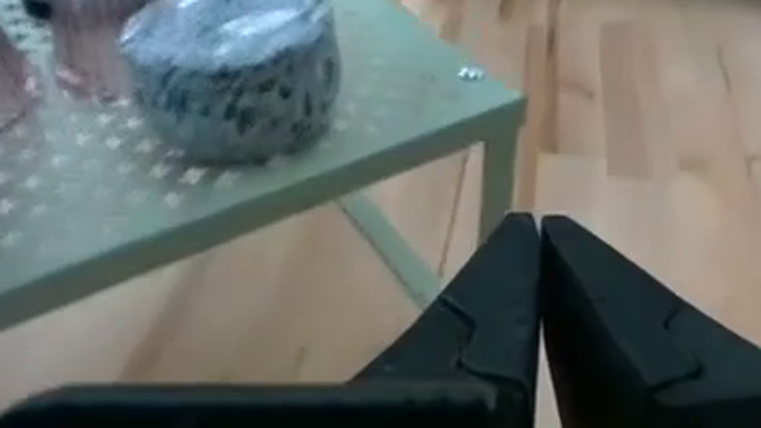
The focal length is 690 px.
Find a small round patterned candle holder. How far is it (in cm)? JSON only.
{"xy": [229, 48], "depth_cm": 19.4}
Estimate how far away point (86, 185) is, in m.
0.197
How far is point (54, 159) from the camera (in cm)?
20.6
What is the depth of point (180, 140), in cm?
20.4
